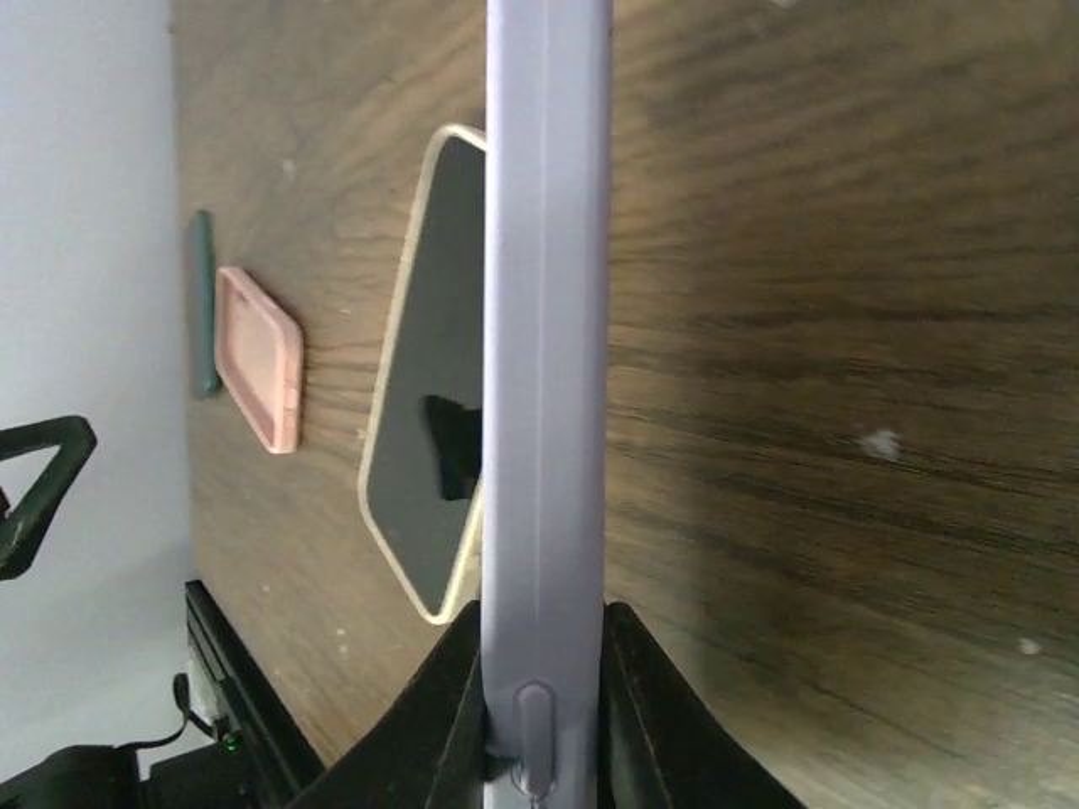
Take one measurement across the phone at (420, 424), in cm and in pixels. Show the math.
True size ≈ 15.0 cm
Endpoints: (418, 610), (423, 160)
Size in pixels = √((423 − 418)² + (610 − 160)²) = 450 px
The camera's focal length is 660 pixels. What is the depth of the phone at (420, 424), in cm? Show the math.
Depth = focal length × true size / size in pixels = 660 × 15.0 / 450 = 22.0 cm
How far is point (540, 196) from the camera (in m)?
0.066
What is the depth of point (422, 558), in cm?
22.5
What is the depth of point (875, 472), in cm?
11.2
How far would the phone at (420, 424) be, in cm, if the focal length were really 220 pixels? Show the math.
Depth = focal length × true size / size in pixels = 220 × 15.0 / 450 = 7.3 cm
